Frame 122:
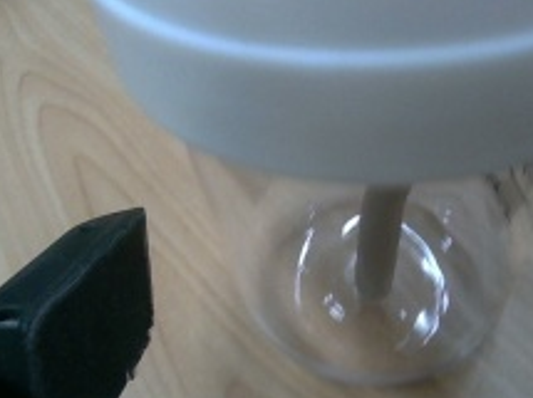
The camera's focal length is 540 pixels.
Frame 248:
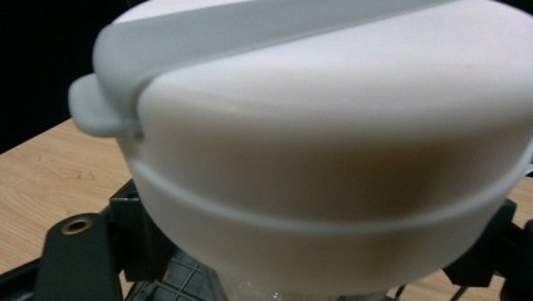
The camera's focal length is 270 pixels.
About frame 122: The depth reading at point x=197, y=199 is 0.18 meters.
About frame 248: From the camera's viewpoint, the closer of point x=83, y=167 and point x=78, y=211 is point x=78, y=211.
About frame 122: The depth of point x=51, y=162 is 0.21 meters.
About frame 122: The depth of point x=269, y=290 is 0.15 meters.
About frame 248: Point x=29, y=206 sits 0.30 meters from the camera.
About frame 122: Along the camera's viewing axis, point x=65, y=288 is 0.07 meters out.
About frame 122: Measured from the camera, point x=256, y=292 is 0.15 meters away.
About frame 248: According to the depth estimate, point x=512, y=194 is 0.31 meters from the camera.
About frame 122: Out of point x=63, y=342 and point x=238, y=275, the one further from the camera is point x=238, y=275.
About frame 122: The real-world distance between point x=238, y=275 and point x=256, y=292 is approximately 0.01 meters.
